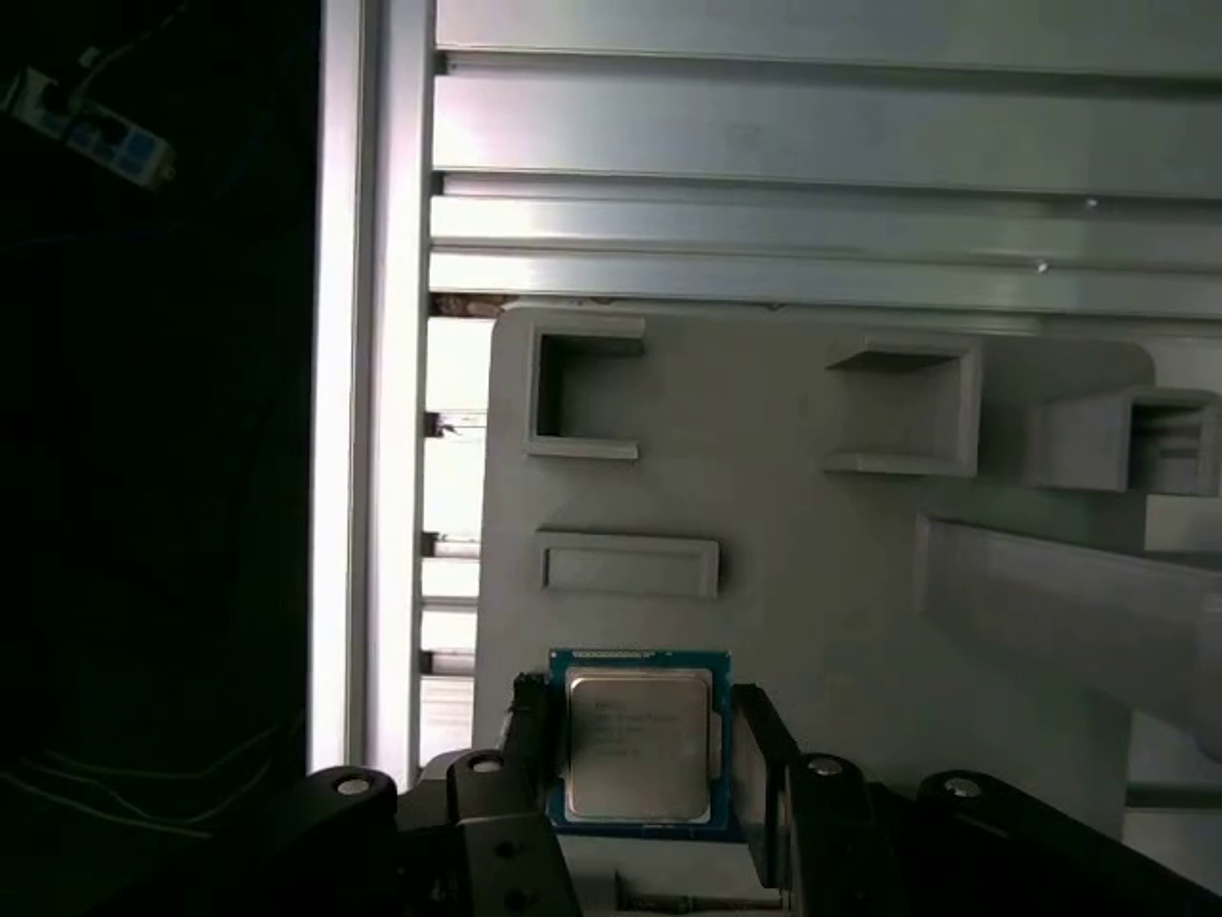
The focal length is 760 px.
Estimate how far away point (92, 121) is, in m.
1.06
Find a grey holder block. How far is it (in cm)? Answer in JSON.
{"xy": [909, 421], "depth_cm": 24.2}
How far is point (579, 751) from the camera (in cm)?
15.5
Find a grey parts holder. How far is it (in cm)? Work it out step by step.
Pixel: (575, 348)
Endpoints: (579, 458), (588, 319)
Apparent span = sqrt((588 - 579)^2 + (458 - 319)^2) = 139 px
Physical span ≈ 3.9 cm
Distance from the camera = focal length * physical span / apparent span = 760 * 3.9 / 139 = 21.3 cm
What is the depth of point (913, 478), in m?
0.24
